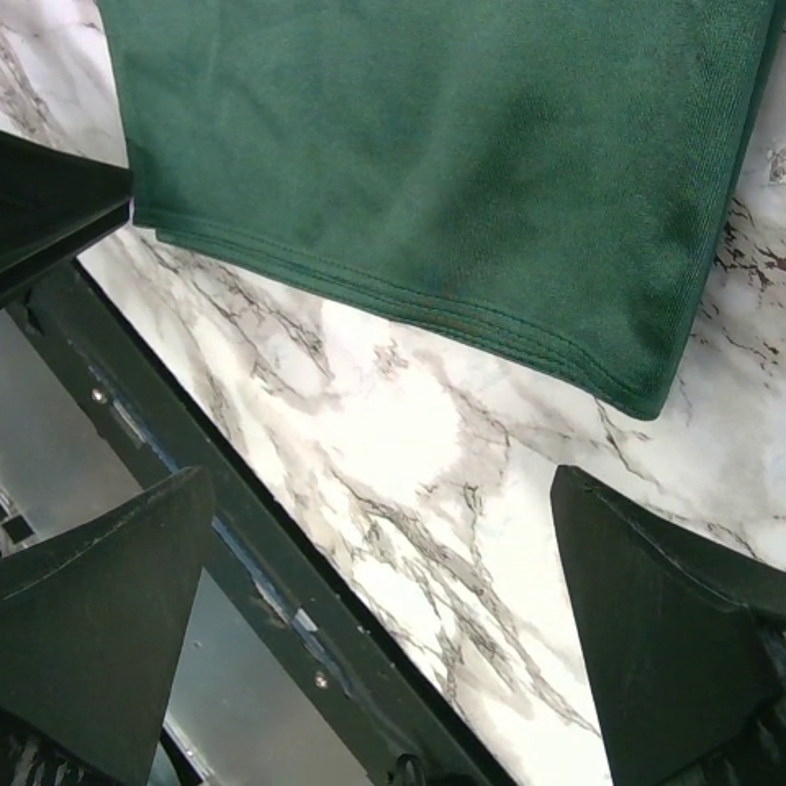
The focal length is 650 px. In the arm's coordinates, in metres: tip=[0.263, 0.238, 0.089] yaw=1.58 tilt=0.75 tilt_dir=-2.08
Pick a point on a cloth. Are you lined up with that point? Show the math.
Cloth: at (501, 176)
Going straight down, the gripper lands at: (532, 366)
Gap right in the image ~ -0.015 m
Gap up in the image ~ 0.055 m
Image right, in the arm's axes = (cos(yaw), sin(yaw)) = (cos(1.58), sin(1.58)) = (-0.009, 1.000)
Image up, in the arm's axes = (-sin(yaw), cos(yaw)) = (-1.000, -0.009)
Move = gap right * image right + gap up * image up = -0.015 * (-0.009, 1.000) + 0.055 * (-1.000, -0.009) = (-0.055, -0.015) m
Target = tip + move = (0.263, 0.238) + (-0.055, -0.015) = (0.208, 0.223) m
Length of the move = sqrt((-0.055)**2 + (-0.015)**2) = 0.057 m
Lined up (within 0.02 m)? 0.057 >= 0.02, so no
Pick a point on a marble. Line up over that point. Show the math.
Marble: at (410, 446)
Going straight down, the gripper lands at: (532, 366)
Gap right in the image ~ -0.053 m
Gap up in the image ~ -0.056 m
Image right, in the arm's axes = (cos(yaw), sin(yaw)) = (cos(1.58), sin(1.58)) = (-0.009, 1.000)
Image up, in the arm's axes = (-sin(yaw), cos(yaw)) = (-1.000, -0.009)
Move = gap right * image right + gap up * image up = -0.053 * (-0.009, 1.000) + (-0.056) * (-1.000, -0.009) = (0.056, -0.052) m
Target = tip + move = (0.263, 0.238) + (0.056, -0.052) = (0.319, 0.186) m
Length of the move = sqrt(0.056**2 + (-0.052)**2) = 0.076 m
Lined up to begin with (within 0.02 m)? 0.076 >= 0.02, so no
